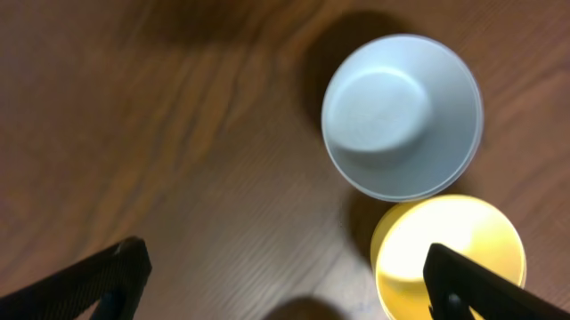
**Is the yellow bowl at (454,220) sitting left or right of the fingertips?**
The yellow bowl is positioned to the gripper's right.

**Where does the white cup sit, left or right, with respect to the gripper?**
The lateral correction needed for the white cup is to the right.

**How far forward, along the gripper's axis, is the yellow bowl from the tips of the jaws? [cm]**
The forward distance from the fingertips along the tool axis to the yellow bowl is 13.9 centimetres.

